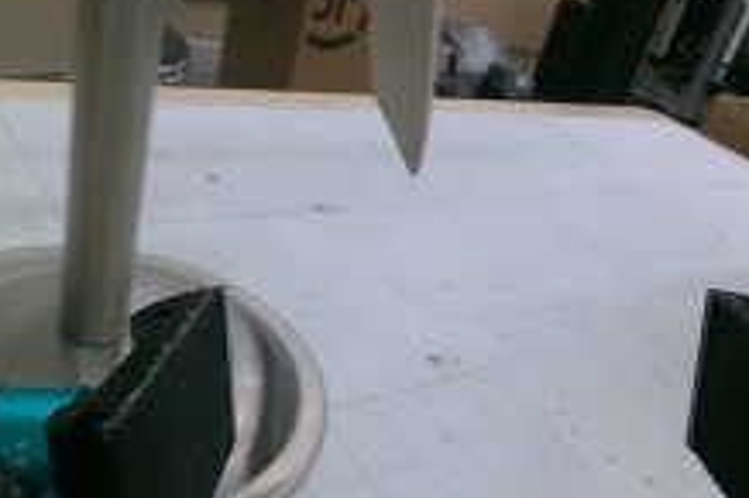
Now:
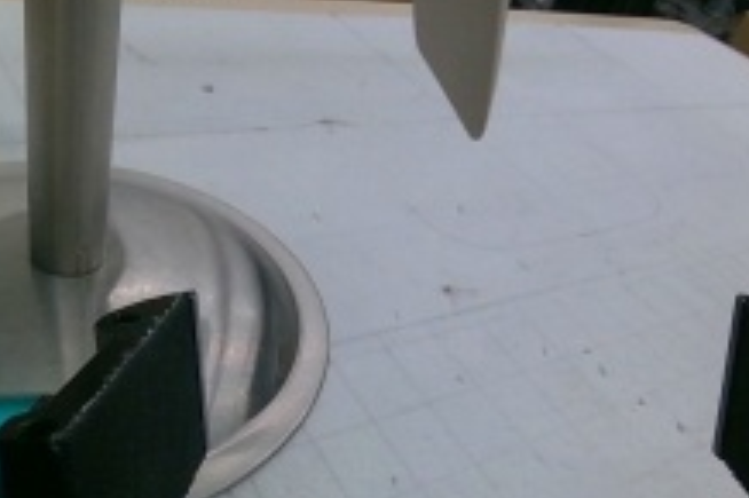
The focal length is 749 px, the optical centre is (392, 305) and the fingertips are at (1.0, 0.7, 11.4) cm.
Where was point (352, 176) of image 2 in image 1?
[344, 257]
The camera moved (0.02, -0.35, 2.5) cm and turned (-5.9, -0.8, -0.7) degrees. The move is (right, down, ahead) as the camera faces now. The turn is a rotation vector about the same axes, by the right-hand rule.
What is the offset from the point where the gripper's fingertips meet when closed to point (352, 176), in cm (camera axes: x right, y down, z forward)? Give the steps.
In image 1: (344, 257)
Lens distortion: small
Corrected for the turn = (344, 257) rotated by (5.9, 0.8, 0.7) degrees = (355, 178)
Disparity in x = 355 − 352 = 3 px, too small to triangulate
Depth ≈ 30.8 cm
Right of the camera = (x − centre x) × depth / focal length = (352 − 392) × 30.8 / 749 = -1.6 cm
Down from the camera = (y − centre y) × depth / focal length = (176 − 305) × 30.8 / 749 = -5.3 cm
From the fingertips = (right, down, depth) − fingertips = (-1.6, -5.3, 30.8) − (1.0, 0.7, 11.4) = (-2.6, -6.0, 19.4) cm
Is that point where the fingertips would close? no
